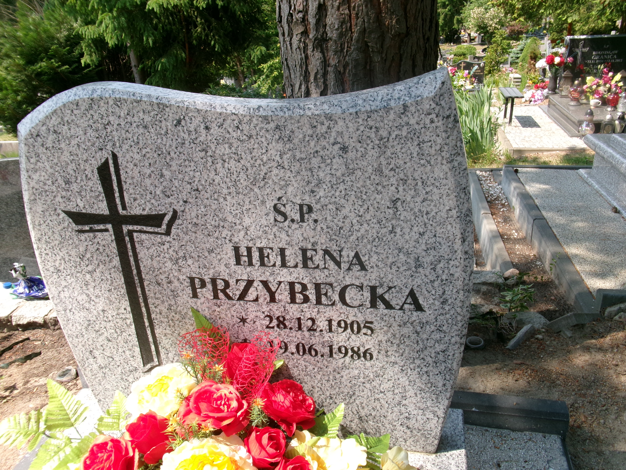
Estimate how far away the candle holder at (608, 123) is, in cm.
550.6
